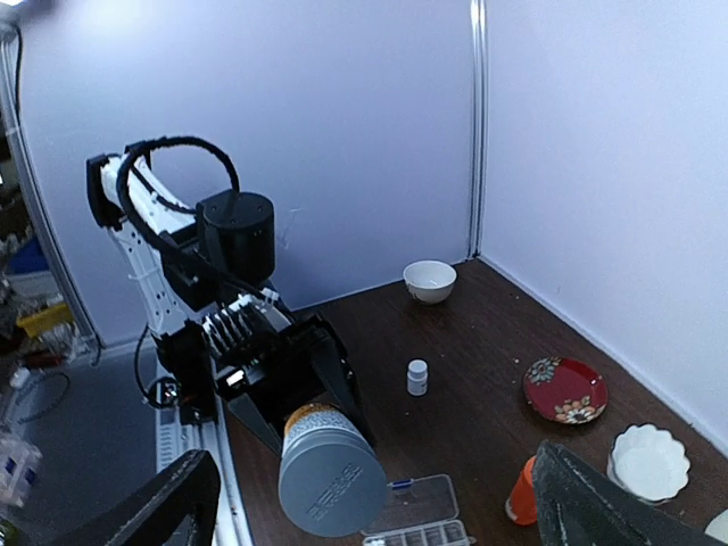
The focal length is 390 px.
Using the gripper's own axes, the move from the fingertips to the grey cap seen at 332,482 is 0.019m left, 0.068m down and 0.045m forward.
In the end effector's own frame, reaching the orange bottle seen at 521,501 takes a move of 0.180m right, 0.319m down and 0.176m forward.
